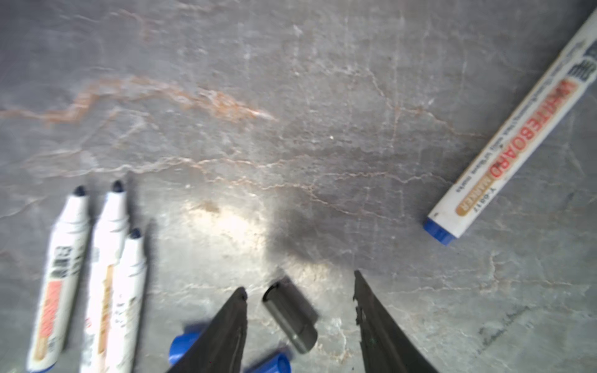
(1) Is a leftward move in the image the correct choice for getting from the black cap at (295, 323) to the short blue plastic cap at (183, 341)? Return JSON.
Solution: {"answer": "yes"}
(2) Suppose a toss meant for the short blue plastic cap at (183, 341) hit the black cap at (295, 323) instead. Did it go wide to the right or left of the target, as seen by the camera? Return JSON.
Solution: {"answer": "right"}
